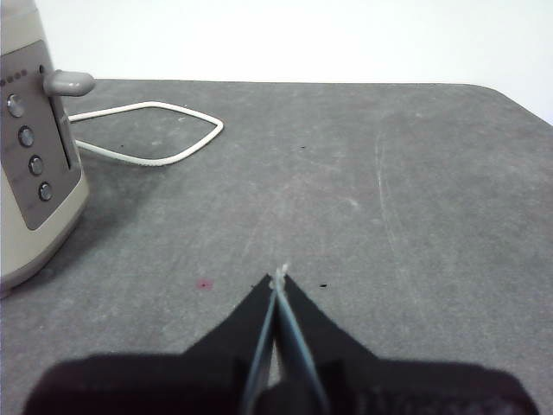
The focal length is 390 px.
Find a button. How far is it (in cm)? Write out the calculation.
Position in the image: (15, 105)
Opposite edges: (12, 94), (18, 116)
Span in the image = sqrt((18 - 12)**2 + (116 - 94)**2) = 23 px
Real span ~ 1.4 cm
Depth = focal length * real span / span in the image = 390 * 1.4 / 23 = 23.7 cm
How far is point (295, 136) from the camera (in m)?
0.519
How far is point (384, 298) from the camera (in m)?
0.281
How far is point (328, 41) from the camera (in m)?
0.682
